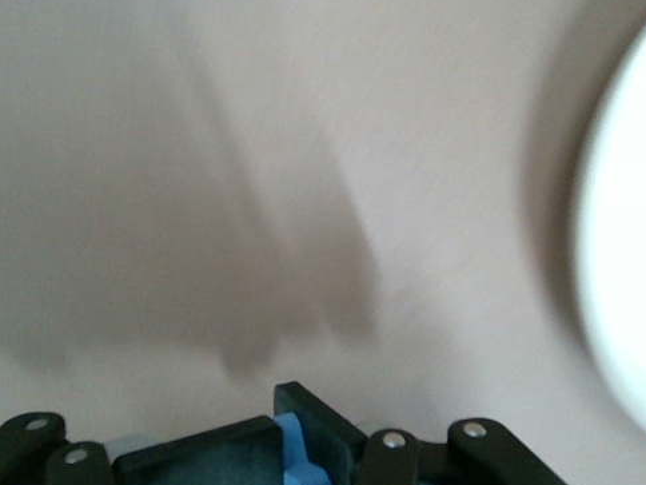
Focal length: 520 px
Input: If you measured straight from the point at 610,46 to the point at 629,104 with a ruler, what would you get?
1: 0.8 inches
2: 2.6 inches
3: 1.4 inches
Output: 1
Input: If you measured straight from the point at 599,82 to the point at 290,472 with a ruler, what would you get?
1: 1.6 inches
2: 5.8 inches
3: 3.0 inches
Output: 2
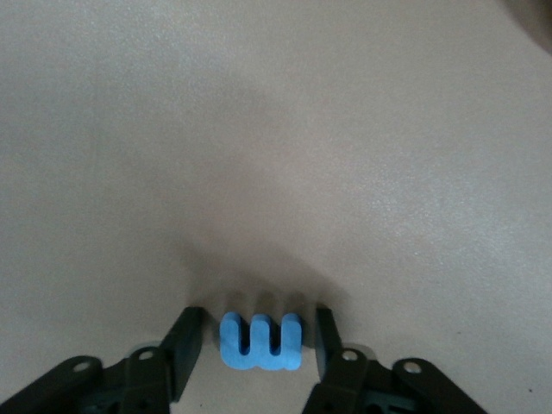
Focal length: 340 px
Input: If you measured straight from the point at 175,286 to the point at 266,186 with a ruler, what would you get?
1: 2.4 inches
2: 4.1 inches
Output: 1
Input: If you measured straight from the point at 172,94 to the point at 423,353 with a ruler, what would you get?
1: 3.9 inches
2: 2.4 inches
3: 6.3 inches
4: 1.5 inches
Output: 3
